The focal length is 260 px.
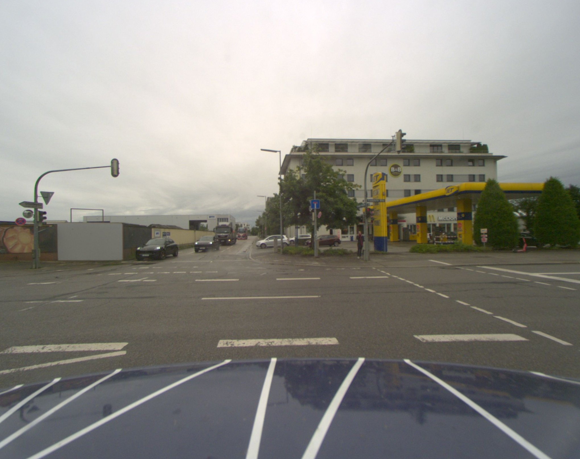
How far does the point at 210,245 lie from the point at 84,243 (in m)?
11.4

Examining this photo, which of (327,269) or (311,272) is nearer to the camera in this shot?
(311,272)

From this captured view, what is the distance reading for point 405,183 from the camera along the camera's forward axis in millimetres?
47243

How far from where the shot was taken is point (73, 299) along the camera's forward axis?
706 cm

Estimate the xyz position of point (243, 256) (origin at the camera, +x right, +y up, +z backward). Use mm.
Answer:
(-4032, -2317, -22044)

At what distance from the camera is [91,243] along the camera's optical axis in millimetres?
16379

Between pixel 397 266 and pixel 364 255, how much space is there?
2569 mm

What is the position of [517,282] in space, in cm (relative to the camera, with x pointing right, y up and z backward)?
(783, -184, -950)

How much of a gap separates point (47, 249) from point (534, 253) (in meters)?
32.3

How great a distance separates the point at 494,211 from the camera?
20020 millimetres

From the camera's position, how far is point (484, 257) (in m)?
17.0

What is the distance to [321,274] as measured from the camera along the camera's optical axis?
12.2 metres

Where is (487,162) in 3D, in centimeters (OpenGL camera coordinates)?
(3546, 1204, -4918)

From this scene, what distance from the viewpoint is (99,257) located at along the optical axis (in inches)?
660

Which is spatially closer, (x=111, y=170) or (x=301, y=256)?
(x=111, y=170)

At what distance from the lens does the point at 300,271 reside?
13.1 meters

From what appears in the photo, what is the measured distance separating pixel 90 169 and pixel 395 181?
4477cm

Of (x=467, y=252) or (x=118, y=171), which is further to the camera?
(x=467, y=252)

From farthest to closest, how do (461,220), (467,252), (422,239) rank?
(422,239) → (461,220) → (467,252)

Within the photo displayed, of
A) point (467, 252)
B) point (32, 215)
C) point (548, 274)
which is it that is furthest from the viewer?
point (467, 252)

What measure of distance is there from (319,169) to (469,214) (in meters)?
17.7

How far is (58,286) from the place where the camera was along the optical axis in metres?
9.11

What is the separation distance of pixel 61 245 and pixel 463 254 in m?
26.8
